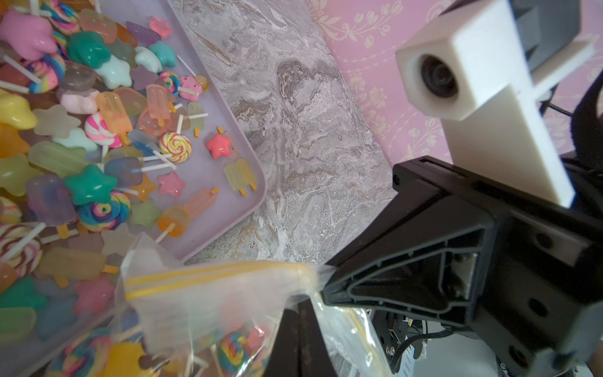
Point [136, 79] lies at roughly 176 mm from the camera.
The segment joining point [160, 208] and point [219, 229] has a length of 51 mm.
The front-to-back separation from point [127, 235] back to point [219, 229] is 50 mm.
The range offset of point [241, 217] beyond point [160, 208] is 35 mm.
